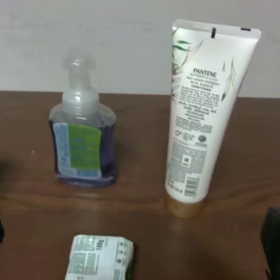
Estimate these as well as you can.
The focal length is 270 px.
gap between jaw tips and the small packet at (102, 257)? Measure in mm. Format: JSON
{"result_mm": 166}
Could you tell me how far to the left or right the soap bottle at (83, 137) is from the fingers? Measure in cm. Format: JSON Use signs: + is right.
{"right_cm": -5.1}
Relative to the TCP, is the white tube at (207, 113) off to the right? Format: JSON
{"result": true}
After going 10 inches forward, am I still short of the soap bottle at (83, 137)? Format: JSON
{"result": false}
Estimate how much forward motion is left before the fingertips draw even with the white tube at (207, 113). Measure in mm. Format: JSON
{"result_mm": 163}
